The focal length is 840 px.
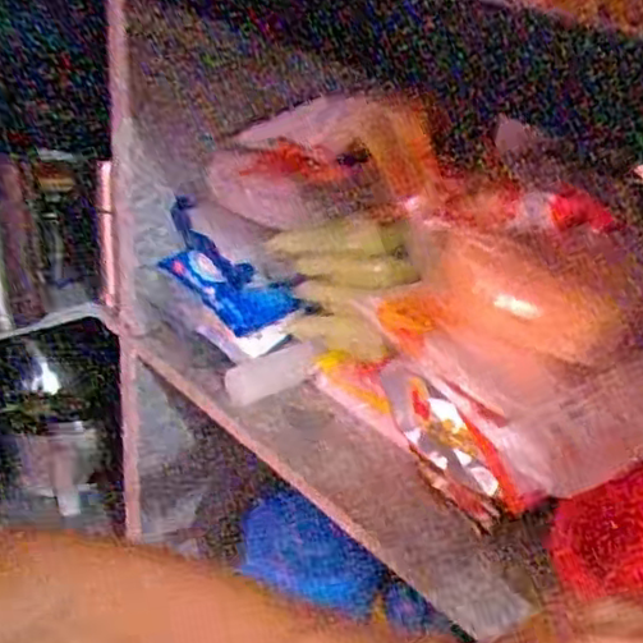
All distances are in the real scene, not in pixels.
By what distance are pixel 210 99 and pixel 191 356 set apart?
0.797 ft

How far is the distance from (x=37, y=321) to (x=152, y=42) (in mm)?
318

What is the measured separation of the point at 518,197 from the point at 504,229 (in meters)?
0.027

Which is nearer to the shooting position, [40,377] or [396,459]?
[396,459]

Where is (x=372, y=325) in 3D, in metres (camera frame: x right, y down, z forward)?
(0.045, 0.004, 0.747)

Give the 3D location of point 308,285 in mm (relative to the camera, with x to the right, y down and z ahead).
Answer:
(-12, -33, 779)

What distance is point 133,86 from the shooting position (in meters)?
0.820

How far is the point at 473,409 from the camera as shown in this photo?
599mm

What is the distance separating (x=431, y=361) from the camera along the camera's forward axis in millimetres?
629

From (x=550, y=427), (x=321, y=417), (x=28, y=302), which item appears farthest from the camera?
(x=28, y=302)

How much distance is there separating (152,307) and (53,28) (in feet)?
0.933

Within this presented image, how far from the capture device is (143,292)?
845 millimetres

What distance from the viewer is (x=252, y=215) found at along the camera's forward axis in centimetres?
78.7

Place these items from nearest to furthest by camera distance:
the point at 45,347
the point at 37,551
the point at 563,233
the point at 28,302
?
the point at 37,551 → the point at 563,233 → the point at 28,302 → the point at 45,347

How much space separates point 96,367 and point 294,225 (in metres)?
0.503

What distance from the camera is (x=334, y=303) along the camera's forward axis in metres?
0.768

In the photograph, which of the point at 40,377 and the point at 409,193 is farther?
the point at 40,377

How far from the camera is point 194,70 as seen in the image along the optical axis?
76.1 cm

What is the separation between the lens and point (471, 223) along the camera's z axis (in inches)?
26.88

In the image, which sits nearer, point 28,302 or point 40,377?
point 28,302

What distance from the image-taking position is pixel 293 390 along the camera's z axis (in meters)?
0.778

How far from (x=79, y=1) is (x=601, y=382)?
550 mm

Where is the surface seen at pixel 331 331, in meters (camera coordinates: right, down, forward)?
(0.009, 0.010, 0.774)
